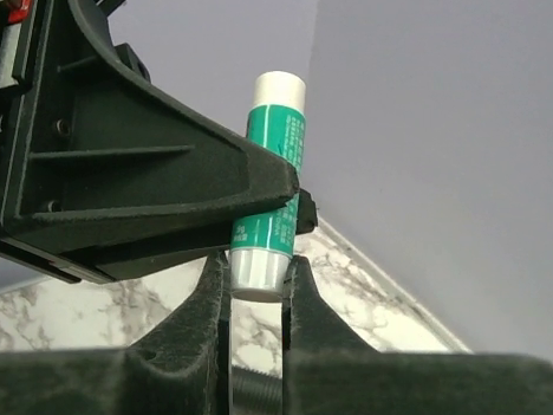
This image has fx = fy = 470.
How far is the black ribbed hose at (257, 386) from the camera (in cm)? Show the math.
Real size ≈ 4.4 cm
Edges: (251, 412), (261, 373)
Size in the image = √((261 - 251)² + (412 - 373)²) = 40 px
Depth = focal length × real size / size in the image = 470 × 4.4 / 40 = 51.7 cm
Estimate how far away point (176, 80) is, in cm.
67.8
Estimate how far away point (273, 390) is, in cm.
52.4
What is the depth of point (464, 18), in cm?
56.4
